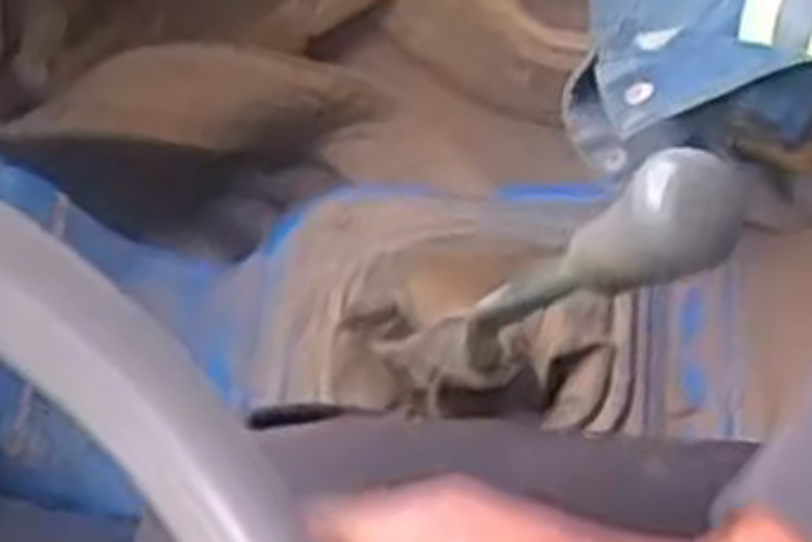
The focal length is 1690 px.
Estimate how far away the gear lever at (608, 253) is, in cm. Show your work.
Edge pixels: (494, 330), (705, 150)
Physical size ~ 11.2 cm
Apparent size = sqrt((705 - 494)**2 + (330 - 150)**2) = 277 px
Distance from the camera = focal length * physical size / apparent size = 1690 * 11.2 / 277 = 68.3 cm
